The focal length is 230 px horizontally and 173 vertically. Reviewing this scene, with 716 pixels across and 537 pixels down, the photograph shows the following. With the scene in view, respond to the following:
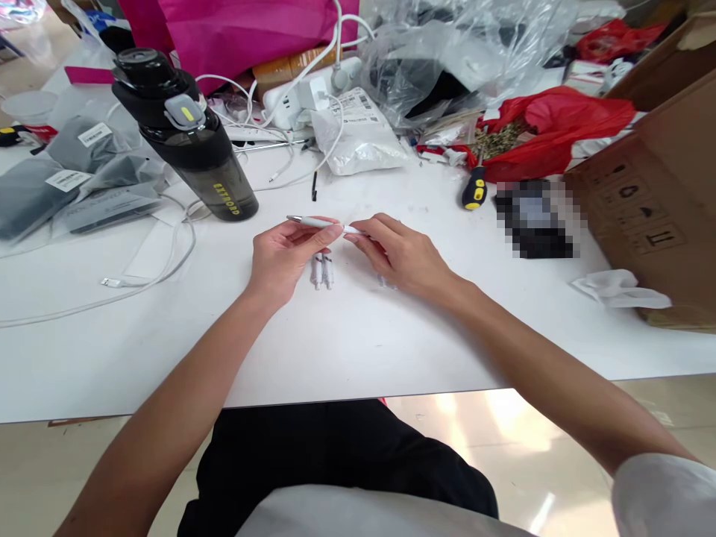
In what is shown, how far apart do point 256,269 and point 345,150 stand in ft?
0.995

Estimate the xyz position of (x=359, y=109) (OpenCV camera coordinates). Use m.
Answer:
(-0.001, -0.378, 0.431)

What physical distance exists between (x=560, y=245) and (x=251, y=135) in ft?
1.936

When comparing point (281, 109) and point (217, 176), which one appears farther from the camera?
point (281, 109)

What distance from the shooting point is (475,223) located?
433 millimetres

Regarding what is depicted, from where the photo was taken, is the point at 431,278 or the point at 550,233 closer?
the point at 431,278

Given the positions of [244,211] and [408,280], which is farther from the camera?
[244,211]

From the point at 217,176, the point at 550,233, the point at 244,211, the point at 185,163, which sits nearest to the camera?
the point at 185,163

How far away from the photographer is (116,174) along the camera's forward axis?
317mm

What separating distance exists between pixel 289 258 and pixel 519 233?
399mm

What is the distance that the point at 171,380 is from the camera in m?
0.205

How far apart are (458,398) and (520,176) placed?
104.5cm

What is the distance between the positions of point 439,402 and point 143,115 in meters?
1.292

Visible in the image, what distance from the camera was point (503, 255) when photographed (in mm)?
434

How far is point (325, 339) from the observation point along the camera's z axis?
0.977 feet

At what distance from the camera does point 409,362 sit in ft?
0.984

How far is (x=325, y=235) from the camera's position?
26.1 cm

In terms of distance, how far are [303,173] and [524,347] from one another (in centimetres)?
46.6

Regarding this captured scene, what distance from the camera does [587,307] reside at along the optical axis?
396 millimetres

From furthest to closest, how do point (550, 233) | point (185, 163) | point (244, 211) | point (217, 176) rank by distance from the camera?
1. point (550, 233)
2. point (244, 211)
3. point (217, 176)
4. point (185, 163)

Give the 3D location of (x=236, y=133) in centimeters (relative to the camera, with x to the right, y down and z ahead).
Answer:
(-23.6, -34.5, 42.8)

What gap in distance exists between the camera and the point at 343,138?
15.42 inches

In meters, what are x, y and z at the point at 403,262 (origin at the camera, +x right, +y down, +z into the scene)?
(0.048, -0.008, 0.264)
